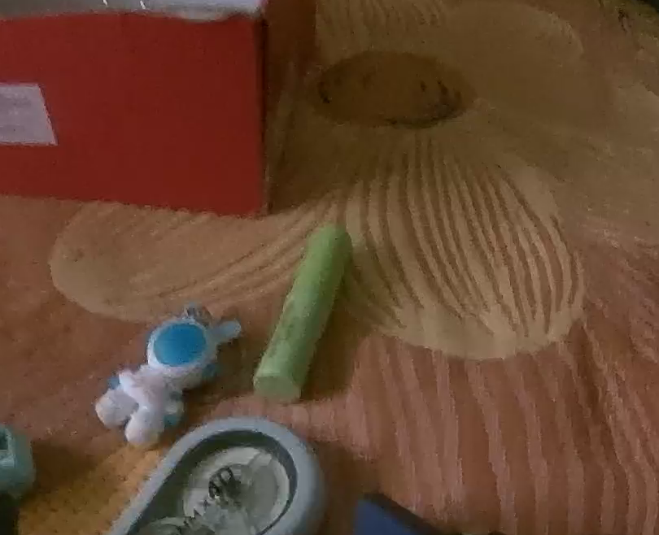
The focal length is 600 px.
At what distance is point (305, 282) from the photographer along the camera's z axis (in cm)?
22.8

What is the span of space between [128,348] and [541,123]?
0.28m

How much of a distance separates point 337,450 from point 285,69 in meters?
0.19

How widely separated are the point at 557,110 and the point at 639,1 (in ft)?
1.27

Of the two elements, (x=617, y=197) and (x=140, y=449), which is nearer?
(x=140, y=449)

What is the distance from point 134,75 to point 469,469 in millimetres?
193

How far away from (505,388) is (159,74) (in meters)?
0.18

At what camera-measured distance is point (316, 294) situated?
22.3 cm

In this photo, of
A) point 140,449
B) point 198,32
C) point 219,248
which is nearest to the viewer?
point 140,449

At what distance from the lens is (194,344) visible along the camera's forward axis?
0.20 meters

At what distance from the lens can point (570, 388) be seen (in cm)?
21.0

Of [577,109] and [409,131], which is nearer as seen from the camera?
[409,131]

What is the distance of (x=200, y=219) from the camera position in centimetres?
27.9

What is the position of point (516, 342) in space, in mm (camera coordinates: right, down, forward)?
(73, 26, 225)

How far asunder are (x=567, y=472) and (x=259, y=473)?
0.10 meters

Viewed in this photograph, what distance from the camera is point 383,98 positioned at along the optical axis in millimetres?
359

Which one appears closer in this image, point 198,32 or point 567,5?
point 198,32

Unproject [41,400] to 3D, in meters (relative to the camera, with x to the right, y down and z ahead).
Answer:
(-0.102, 0.047, 0.196)

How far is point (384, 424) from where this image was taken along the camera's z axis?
19.3cm

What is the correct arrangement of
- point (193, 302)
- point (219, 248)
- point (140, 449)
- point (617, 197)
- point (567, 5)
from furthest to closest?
point (567, 5) → point (617, 197) → point (219, 248) → point (193, 302) → point (140, 449)

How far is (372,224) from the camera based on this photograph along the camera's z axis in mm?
277

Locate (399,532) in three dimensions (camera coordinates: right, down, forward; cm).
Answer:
(1.5, 5.0, 10.9)

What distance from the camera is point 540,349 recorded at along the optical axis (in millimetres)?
223
